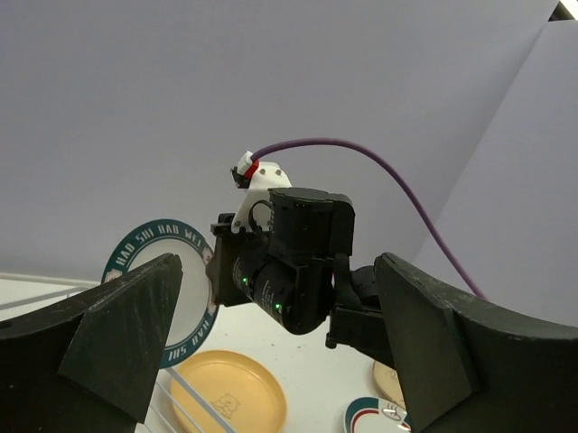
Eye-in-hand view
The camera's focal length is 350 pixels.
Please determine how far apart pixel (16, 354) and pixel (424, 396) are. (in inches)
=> Looks like 3.8 in.
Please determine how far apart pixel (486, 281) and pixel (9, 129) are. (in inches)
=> Looks like 42.0 in.
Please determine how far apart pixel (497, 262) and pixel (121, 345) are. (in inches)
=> Looks like 38.4 in.
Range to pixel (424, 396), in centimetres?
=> Its depth is about 9.8 cm.
